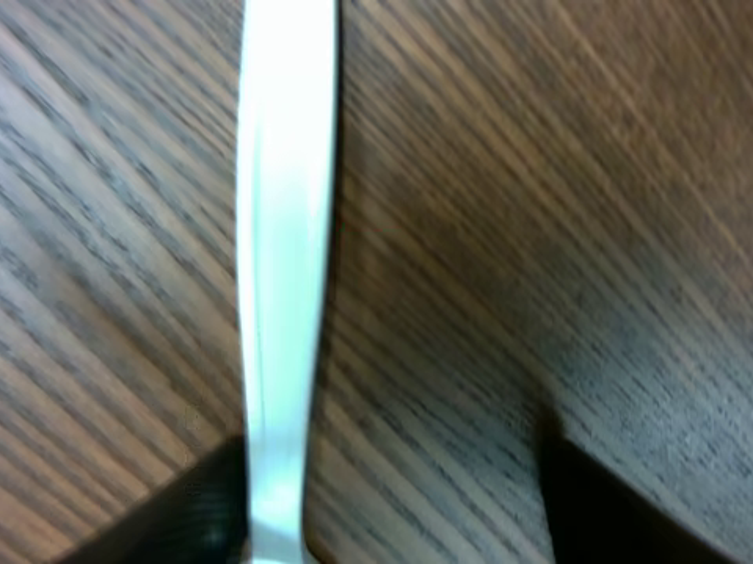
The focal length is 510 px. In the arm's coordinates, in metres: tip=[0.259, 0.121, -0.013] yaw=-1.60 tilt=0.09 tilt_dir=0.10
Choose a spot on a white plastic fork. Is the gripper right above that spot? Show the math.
White plastic fork: at (287, 44)
Going straight down, the gripper lands at: (397, 458)
Offset right in the picture ~ -0.015 m
Offset up in the picture ~ 0.071 m
Picture right, in the arm's axes = (cos(yaw), sin(yaw)) = (cos(-1.60), sin(-1.60)) = (-0.029, -1.000)
Picture up, in the arm's axes = (-sin(yaw), cos(yaw)) = (1.000, -0.029)
Move = offset right * picture right + offset up * picture up = -0.015 * (-0.029, -1.000) + 0.071 * (1.000, -0.029) = (0.071, 0.013) m
Target = tip + move = (0.259, 0.121) + (0.071, 0.013) = (0.330, 0.134) m
Length of the move = sqrt(0.071**2 + 0.013**2) = 0.072 m
Lined up (within 0.02 m)? 0.072 >= 0.02, so no
